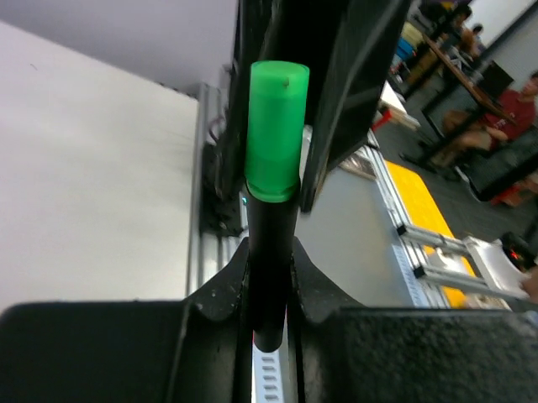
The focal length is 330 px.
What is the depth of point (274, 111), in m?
0.080
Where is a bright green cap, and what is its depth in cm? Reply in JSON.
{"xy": [279, 83], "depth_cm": 7.7}
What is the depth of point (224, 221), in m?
0.526
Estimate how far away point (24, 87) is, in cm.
49.1
